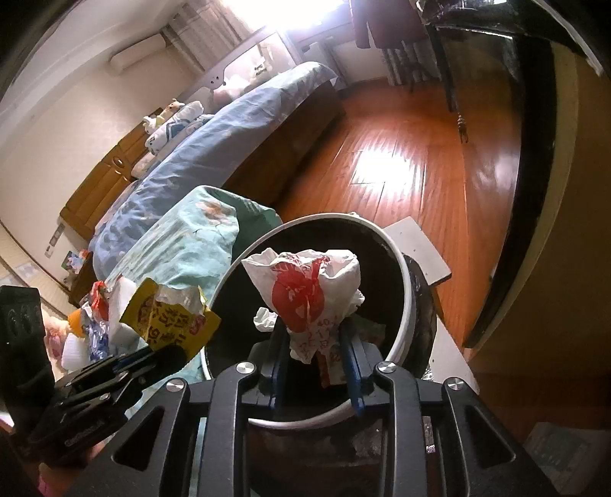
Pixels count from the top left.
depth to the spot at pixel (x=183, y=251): 0.27 m.
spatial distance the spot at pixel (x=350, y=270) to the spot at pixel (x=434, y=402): 0.07 m.
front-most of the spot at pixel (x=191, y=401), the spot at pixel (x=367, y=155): The spot at pixel (x=191, y=401).
